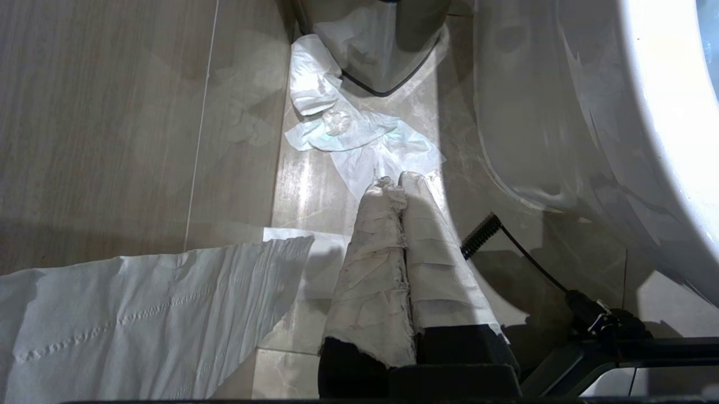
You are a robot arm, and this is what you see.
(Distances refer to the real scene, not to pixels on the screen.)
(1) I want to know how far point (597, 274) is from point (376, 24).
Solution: 57.2 centimeters
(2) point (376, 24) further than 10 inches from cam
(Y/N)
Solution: Y
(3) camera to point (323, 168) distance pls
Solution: 65.2 centimeters
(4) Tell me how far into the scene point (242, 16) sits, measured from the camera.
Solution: 44.2 centimeters
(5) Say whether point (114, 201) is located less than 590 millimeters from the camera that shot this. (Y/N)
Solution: Y
